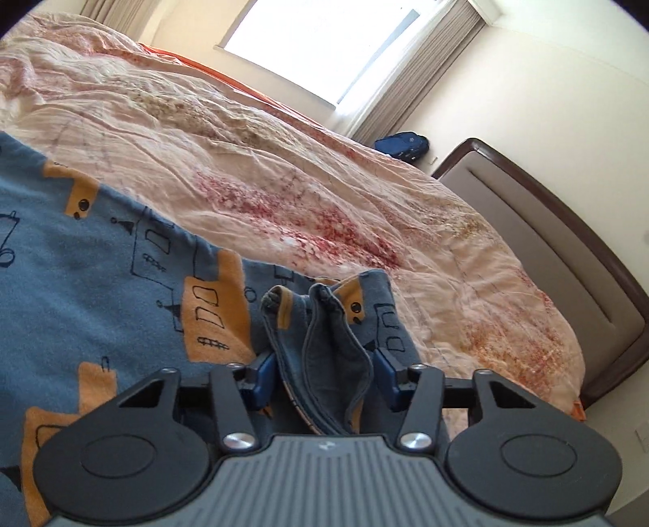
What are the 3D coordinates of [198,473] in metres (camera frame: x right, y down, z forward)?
(-0.025, 0.038, 0.046)

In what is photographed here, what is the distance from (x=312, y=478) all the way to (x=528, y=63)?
2785mm

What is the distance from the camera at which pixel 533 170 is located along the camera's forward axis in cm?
145.5

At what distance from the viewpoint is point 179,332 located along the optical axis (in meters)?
0.117

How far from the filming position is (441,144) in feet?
7.178

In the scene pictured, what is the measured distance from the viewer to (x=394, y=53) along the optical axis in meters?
2.142

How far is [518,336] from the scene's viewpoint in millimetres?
371

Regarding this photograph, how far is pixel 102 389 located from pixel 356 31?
368.2cm

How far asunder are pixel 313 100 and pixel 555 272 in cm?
240.2

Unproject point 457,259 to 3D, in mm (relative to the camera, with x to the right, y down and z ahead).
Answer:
(223, -38, 484)

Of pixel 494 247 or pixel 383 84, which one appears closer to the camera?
pixel 494 247

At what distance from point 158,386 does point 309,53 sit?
3.496 m

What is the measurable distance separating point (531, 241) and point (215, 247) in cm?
161.4

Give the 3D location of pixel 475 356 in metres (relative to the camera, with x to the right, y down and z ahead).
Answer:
(0.171, 0.088, 0.312)

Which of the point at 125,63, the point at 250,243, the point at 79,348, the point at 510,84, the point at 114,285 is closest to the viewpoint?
the point at 79,348

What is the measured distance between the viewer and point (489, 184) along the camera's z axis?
1.589 metres

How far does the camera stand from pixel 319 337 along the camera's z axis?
0.148 meters

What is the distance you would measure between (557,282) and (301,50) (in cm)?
313.5

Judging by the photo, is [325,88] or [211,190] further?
[325,88]

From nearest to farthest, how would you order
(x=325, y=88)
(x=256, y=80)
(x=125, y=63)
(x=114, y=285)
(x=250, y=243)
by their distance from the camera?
(x=114, y=285), (x=250, y=243), (x=125, y=63), (x=256, y=80), (x=325, y=88)

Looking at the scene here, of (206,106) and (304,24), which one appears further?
(304,24)

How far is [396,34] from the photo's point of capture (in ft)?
7.794

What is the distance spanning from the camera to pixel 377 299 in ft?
0.560
